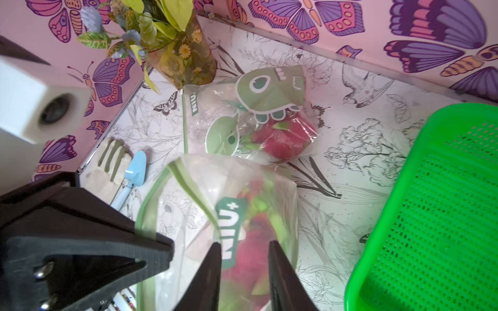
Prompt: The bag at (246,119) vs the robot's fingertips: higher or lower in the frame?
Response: higher

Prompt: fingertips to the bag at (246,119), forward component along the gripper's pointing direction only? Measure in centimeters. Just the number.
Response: 27.5

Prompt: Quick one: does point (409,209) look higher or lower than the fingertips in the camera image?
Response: higher

